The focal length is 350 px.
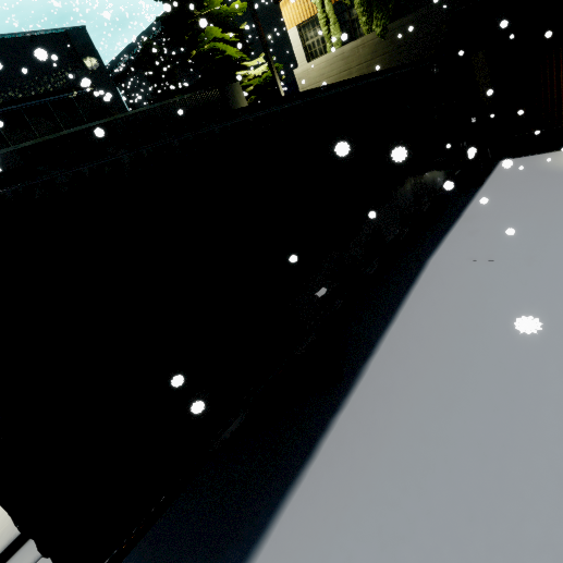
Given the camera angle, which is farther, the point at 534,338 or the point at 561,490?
the point at 534,338

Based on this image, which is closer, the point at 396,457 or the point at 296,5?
the point at 396,457

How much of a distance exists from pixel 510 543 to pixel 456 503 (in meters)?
0.49

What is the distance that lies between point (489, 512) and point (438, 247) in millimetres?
5563

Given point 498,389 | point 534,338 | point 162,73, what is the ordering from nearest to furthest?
point 498,389 < point 534,338 < point 162,73

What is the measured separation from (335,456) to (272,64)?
598 inches

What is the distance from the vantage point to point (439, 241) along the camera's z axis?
8067 millimetres

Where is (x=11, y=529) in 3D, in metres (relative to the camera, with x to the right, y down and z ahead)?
(-3.67, 3.37, 4.99)

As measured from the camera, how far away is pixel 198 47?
47.4ft

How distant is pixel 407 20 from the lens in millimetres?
11744

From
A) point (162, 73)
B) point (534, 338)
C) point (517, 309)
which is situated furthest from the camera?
point (162, 73)

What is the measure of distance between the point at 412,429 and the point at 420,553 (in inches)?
50.3

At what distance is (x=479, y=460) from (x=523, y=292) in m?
3.07

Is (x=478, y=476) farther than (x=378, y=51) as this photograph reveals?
No

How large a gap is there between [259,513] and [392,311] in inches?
150

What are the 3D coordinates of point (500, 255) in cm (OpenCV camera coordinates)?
(425, -52, 666)

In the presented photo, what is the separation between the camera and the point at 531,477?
136 inches

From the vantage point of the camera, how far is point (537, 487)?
337cm

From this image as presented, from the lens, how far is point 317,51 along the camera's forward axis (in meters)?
14.5

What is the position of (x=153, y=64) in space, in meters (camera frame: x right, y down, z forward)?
(-12.73, -21.58, 33.82)

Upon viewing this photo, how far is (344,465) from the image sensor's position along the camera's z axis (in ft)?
14.0

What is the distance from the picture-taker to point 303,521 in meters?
3.94

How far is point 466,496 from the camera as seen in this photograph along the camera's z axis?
139 inches
